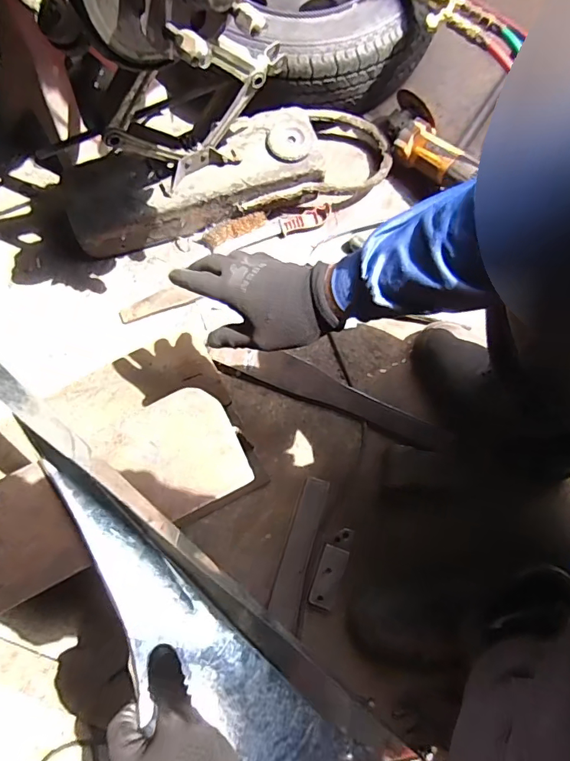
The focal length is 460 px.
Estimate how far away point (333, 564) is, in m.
0.666
